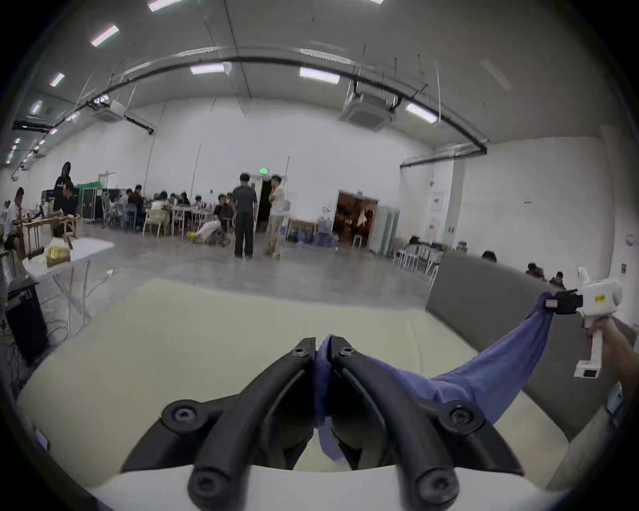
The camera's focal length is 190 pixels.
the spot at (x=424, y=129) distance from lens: 219.3 inches
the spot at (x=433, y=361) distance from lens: 27.5 inches
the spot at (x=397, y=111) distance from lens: 198.7 inches
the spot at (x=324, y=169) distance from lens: 252.7 inches
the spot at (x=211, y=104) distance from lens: 196.1 inches
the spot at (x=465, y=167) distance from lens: 230.2 inches
